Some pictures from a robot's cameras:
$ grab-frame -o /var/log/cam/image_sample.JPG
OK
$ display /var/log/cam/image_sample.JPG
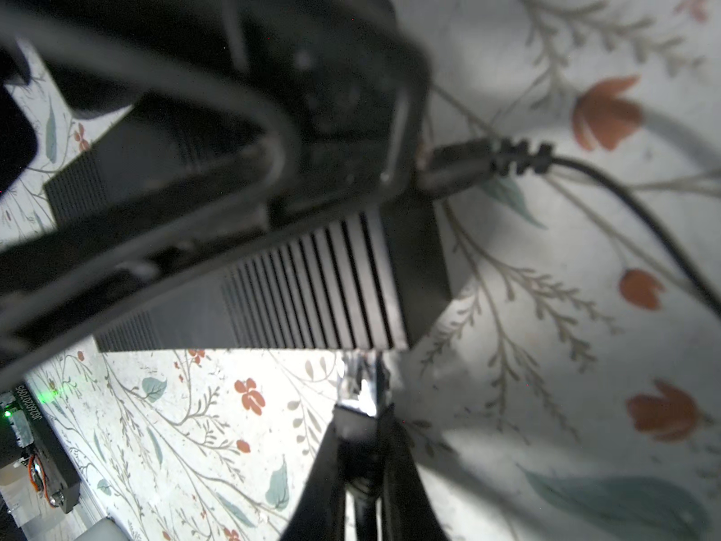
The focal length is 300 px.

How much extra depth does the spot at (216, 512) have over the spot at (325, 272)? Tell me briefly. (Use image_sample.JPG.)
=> 11.0 centimeters behind.
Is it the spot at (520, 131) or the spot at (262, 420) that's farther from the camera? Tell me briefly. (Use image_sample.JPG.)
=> Probably the spot at (262, 420).
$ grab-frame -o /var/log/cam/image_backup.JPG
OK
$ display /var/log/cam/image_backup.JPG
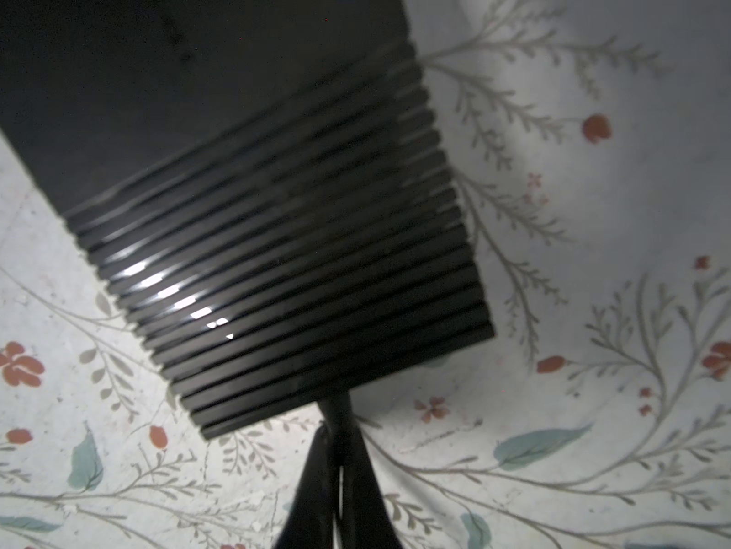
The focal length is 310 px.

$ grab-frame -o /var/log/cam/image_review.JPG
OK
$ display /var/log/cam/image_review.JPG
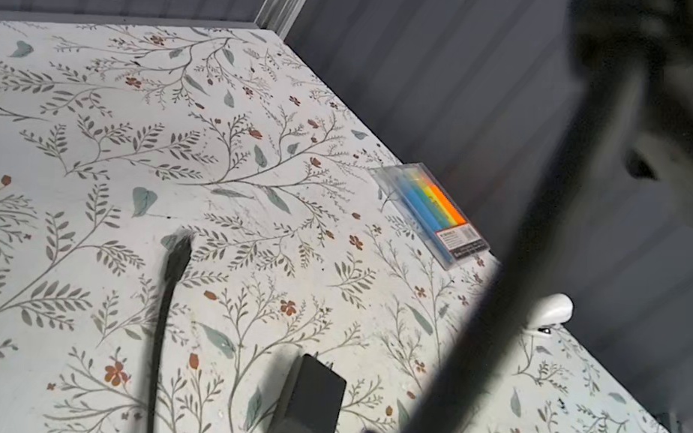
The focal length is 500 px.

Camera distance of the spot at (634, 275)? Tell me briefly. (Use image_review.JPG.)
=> 63.2 centimeters.
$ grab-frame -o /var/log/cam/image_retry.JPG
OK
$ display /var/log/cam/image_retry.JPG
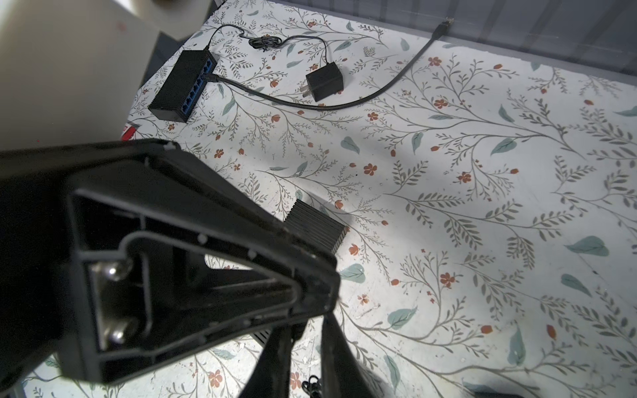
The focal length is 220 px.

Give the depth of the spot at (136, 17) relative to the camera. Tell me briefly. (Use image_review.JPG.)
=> About 57.6 centimeters.
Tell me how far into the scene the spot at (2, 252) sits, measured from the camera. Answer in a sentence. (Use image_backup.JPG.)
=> It's about 7.6 centimeters away.
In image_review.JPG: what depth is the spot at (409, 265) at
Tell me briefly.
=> 53.3 centimeters from the camera.
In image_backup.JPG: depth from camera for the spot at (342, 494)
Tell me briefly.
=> Around 7.0 centimeters.
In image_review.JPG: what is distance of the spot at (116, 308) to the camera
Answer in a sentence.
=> The camera is 31.0 centimeters from the spot at (116, 308).
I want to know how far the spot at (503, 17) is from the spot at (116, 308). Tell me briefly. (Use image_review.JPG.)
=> Best guess: 53.6 centimeters.
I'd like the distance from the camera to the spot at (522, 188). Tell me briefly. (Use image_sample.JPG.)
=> Close to 6.3 centimeters.
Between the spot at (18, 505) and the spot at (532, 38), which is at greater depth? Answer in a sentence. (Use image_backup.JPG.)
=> I think the spot at (18, 505).
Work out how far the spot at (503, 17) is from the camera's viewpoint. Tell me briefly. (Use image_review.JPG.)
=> Maybe 61.8 centimeters.
